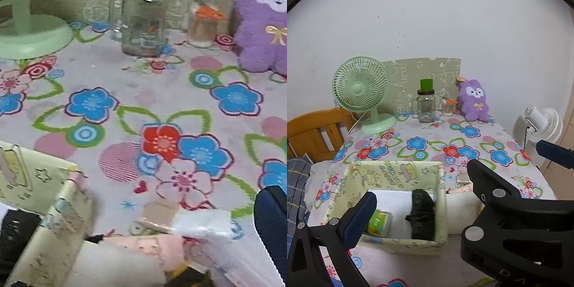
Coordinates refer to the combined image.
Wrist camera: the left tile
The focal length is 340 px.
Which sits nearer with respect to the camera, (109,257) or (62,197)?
(62,197)

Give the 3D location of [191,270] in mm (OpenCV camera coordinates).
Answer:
(38, 101, 251)

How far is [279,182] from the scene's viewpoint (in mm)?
381

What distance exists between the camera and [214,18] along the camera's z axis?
55.7 cm

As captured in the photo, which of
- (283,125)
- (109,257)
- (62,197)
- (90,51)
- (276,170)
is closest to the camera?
(62,197)

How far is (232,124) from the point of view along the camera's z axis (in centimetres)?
45.7

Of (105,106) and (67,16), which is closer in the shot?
(105,106)

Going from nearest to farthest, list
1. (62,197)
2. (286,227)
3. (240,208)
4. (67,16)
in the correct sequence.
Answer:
(286,227) < (62,197) < (240,208) < (67,16)

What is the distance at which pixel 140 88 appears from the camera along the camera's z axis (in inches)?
20.14

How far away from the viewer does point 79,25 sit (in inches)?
26.63

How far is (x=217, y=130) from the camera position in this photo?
1.466 feet

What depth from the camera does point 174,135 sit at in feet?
1.433

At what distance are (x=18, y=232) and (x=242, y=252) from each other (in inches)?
8.22

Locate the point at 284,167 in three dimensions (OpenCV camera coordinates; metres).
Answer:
(0.177, 0.034, 0.400)

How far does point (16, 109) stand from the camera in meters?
0.460

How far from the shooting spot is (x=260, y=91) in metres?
0.520

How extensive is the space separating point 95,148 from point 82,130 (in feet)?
0.121

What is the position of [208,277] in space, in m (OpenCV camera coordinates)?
(0.051, 0.107, 0.250)

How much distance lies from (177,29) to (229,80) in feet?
0.672

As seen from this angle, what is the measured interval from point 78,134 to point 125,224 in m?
0.149

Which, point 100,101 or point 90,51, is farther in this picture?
point 90,51

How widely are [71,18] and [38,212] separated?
0.524 meters

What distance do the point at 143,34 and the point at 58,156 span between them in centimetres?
26.9
